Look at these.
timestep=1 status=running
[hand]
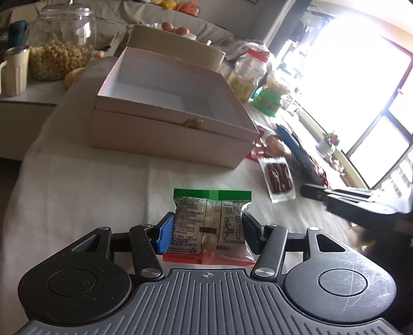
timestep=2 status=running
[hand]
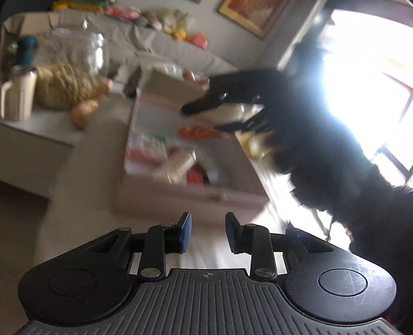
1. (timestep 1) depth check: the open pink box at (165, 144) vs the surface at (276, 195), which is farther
The surface at (276, 195).
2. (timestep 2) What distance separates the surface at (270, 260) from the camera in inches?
2.7 in.
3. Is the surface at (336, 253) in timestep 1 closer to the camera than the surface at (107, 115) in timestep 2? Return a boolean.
True
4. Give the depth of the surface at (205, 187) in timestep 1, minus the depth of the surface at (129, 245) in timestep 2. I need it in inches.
5.6 in.
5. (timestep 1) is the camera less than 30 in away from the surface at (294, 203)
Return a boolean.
True
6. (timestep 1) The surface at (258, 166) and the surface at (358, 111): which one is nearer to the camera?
The surface at (258, 166).
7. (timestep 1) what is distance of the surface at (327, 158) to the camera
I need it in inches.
91.0 in.
